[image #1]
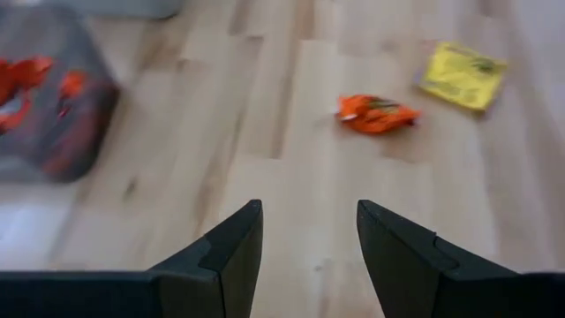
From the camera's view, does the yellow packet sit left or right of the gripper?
Right.
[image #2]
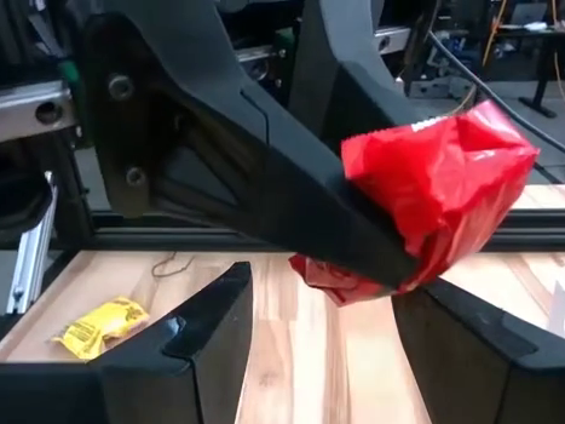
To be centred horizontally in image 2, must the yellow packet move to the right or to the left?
Right.
